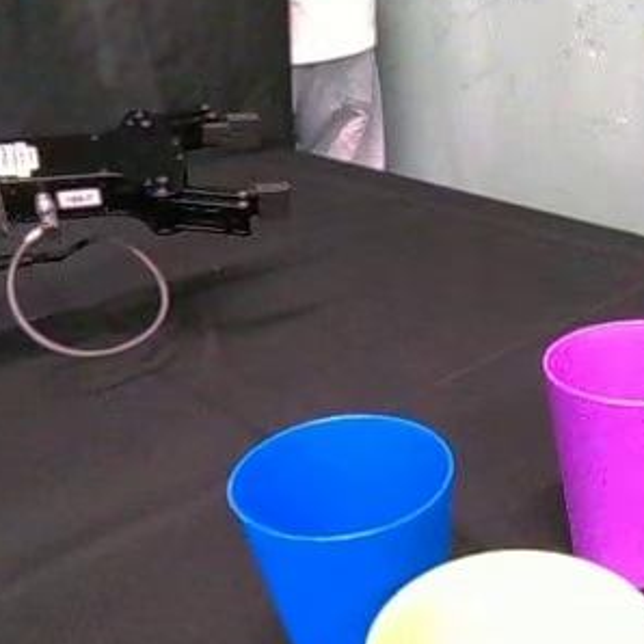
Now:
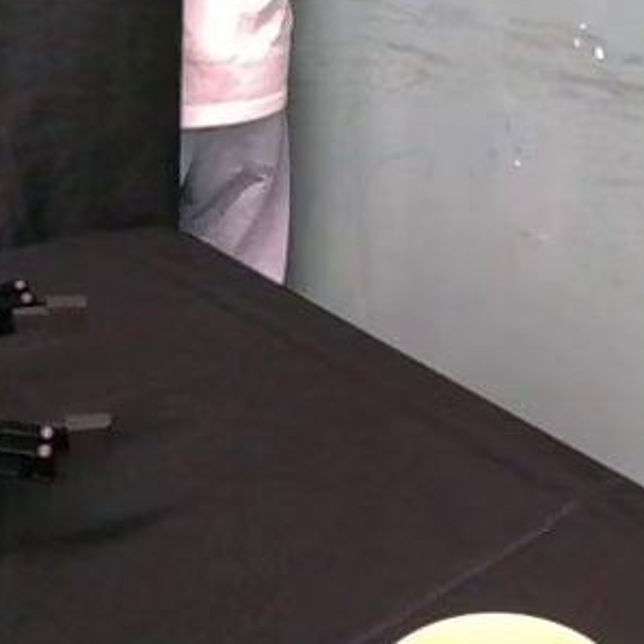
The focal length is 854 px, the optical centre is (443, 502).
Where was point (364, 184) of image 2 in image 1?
[451, 109]
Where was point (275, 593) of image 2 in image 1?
[423, 335]
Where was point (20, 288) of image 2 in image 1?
[206, 109]
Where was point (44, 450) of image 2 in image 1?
[242, 204]
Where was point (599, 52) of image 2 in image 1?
out of view
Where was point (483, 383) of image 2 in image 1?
hidden
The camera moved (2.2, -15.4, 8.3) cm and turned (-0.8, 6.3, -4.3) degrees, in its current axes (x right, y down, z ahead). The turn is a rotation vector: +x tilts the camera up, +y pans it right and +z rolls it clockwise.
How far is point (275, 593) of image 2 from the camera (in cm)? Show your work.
In image 1: (423, 335)
Lens distortion: small
With the camera's turn undone = (423, 335) rotated by (0.8, -6.3, 4.3) degrees = (342, 317)
Disparity in y = 317 − 593 = -276 px
Pixels from centre = 317 − 502 = -185 px
Depth = (focal length × move down − pixels from centre × move ahead) ÷ disparity = (854 × (-15.4) − (-185) × 8.3) ÷ (-276) = (-13151.6 − (-1535.5)) ÷ (-276) = -11616.1 ÷ (-276) = 42.1 cm
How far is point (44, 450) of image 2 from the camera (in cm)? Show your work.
In image 1: (242, 204)
Lens distortion: small
With the camera's turn undone = (242, 204) rotated by (0.8, -6.3, 4.3) degrees = (163, 163)
Disparity in y = 163 − 450 = -287 px
Pixels from centre = 163 − 502 = -339 px
Depth = (focal length × move down − pixels from centre × move ahead) ÷ disparity = (854 × (-15.4) − (-339) × 8.3) ÷ (-287) = (-13151.6 − (-2813.7)) ÷ (-287) = -10337.9 ÷ (-287) = 36.0 cm
